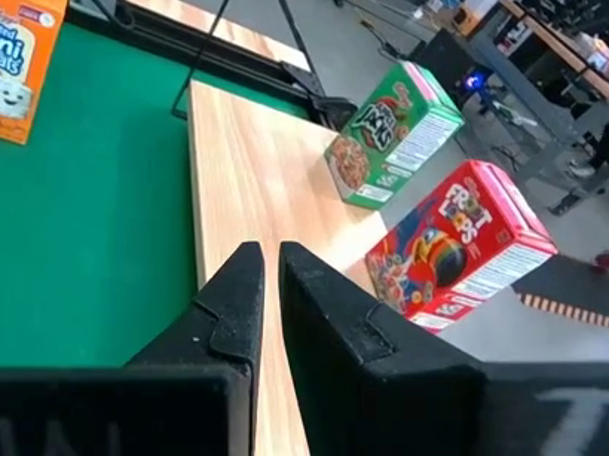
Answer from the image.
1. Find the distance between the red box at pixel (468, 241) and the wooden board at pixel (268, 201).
6.2in
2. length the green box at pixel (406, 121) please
5.0in
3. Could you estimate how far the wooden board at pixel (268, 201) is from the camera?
16.2in
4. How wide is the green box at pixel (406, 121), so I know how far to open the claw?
3.1in
